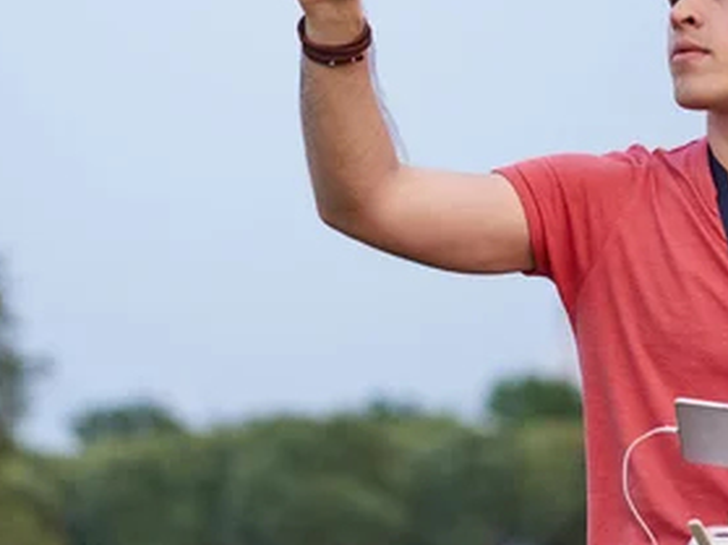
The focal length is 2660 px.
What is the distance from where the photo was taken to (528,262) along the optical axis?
4603 millimetres

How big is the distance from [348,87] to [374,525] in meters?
75.4

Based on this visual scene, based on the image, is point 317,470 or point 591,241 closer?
point 591,241

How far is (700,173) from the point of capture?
462 cm

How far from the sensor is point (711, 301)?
4405 millimetres

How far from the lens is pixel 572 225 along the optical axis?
4552 mm

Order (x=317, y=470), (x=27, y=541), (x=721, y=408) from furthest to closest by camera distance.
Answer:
(x=317, y=470)
(x=27, y=541)
(x=721, y=408)

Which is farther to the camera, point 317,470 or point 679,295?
point 317,470

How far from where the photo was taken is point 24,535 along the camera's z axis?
184 feet

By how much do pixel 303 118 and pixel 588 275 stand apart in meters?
0.57

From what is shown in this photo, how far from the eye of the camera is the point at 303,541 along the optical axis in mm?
79391

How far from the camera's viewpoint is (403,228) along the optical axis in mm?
4485

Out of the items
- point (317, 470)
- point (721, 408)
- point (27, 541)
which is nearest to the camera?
point (721, 408)

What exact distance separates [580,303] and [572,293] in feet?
0.19

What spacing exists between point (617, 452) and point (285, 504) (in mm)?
75300

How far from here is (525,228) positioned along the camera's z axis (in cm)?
456

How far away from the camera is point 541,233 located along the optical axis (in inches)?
179

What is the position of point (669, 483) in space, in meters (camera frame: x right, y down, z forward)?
(0.50, 0.34, 4.34)

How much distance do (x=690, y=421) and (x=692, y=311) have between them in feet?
1.12

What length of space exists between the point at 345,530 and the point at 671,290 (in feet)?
246

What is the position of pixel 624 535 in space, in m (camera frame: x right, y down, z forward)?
(0.43, 0.43, 4.39)

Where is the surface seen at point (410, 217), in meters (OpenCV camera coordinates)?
(0.08, -0.09, 4.48)

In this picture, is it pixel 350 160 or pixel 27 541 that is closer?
pixel 350 160
